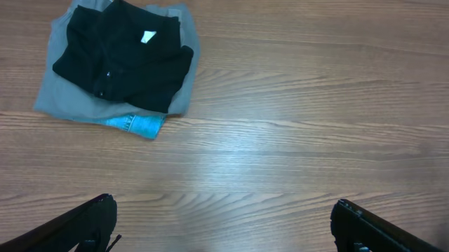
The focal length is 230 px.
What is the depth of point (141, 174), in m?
0.47
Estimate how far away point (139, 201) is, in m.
0.46
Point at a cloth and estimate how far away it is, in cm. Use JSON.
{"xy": [128, 70], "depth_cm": 39.6}
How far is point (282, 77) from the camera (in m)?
0.56
